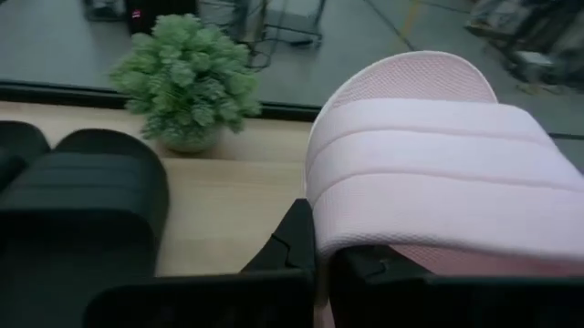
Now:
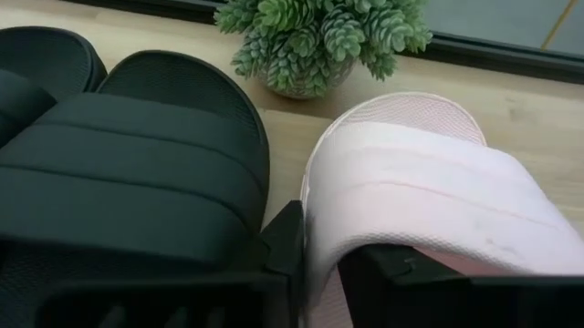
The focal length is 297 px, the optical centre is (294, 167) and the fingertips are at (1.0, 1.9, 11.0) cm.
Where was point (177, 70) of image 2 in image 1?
[105, 139]
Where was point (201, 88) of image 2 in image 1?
[123, 145]
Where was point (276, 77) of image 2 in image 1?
[169, 138]
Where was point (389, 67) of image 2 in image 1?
[241, 127]
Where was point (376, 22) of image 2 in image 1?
[219, 104]
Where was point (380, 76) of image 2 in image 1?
[235, 133]
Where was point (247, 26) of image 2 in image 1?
[147, 110]
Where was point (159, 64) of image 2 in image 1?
[95, 134]
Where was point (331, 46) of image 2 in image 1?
[196, 118]
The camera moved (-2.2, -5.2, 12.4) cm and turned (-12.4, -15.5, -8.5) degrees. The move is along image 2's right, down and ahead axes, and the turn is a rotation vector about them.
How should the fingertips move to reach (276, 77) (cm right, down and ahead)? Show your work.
In image 1: (169, 138)
Lens distortion: small
With the camera's turn undone = (169, 138) rotated by (12.4, 15.5, 8.5) degrees = (262, 63)
Parallax in x = 262 - 276 = -14 px
Pixels from centre = 262 - 294 = -32 px
Depth = (focal length × move right - pixels from centre × move ahead) / parallax = (297 × (-2.2) - (-32) × 12.4) / (-14) = (-653.4 - (-396.8)) / (-14) = -256.6 / (-14) = 18.3 cm
Right of the camera = (x - centre x) × depth / focal length = (276 - 294) × 18.3 / 297 = -1.1 cm
Down from the camera = (y - centre y) × depth / focal length = (77 - 167) × 18.3 / 297 = -5.5 cm
From the fingertips = (right, down, depth) - fingertips = (-1.1, -5.5, 18.3) - (1.0, 1.9, 11.0) = (-2.1, -7.4, 7.3) cm
Between the fingers? no
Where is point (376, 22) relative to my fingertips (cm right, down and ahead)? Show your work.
In image 1: (219, 104)
Lens distortion: small
With the camera's turn undone = (219, 104) rotated by (12.4, 15.5, 8.5) degrees = (314, 30)
Parallax in x = 314 - 376 = -62 px
Pixels from centre = 314 - 294 = 20 px
Depth = (focal length × move right - pixels from centre × move ahead) / parallax = (297 × (-2.2) - 20 × 12.4) / (-62) = (-653.4 - 248) / (-62) = -901.4 / (-62) = 14.5 cm
Right of the camera ≈ 4.1 cm
Down from the camera ≈ -7.2 cm
From the fingertips = (right, down, depth) - fingertips = (4.1, -7.2, 14.5) - (1.0, 1.9, 11.0) = (3.1, -9.1, 3.5) cm
Between the fingers? no
